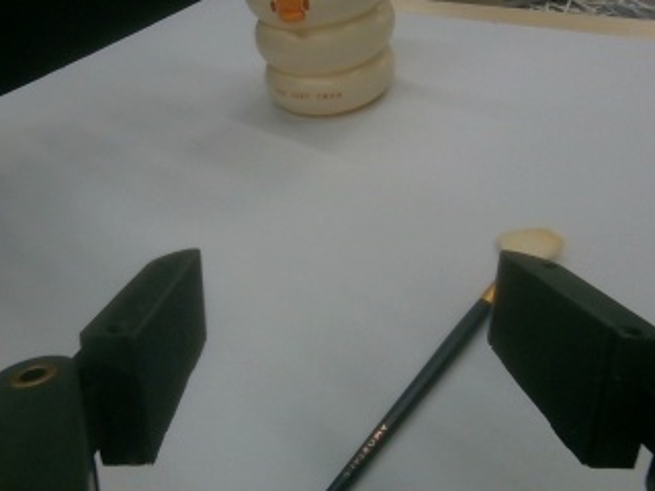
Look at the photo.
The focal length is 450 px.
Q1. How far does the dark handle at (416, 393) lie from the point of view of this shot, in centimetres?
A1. The z-distance from the camera to the dark handle at (416, 393) is 17.5 centimetres.

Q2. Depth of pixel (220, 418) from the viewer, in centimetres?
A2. The camera sees pixel (220, 418) at a depth of 18.0 centimetres.

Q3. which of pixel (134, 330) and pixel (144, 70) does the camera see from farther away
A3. Looking at pixel (134, 330) and pixel (144, 70), the one further back is pixel (144, 70).

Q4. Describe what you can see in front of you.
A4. Two dark gripper jaws reach over a whitish surface where a dark-handled brush with pale bristles lies, with a cream-coloured ringed object bearing an orange mark standing further back.

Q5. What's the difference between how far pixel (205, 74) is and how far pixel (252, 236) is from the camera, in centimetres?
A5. The camera's distance to pixel (205, 74) is greater than its distance to pixel (252, 236) by 16.7 centimetres.

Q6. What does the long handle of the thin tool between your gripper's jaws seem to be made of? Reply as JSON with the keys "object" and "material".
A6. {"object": "long handle", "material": "painted wood"}

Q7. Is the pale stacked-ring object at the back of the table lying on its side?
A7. No, the pale stacked-ring object is standing upright.

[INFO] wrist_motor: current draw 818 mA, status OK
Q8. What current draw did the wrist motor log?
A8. The wrist motor logged a current draw of 818 mA.

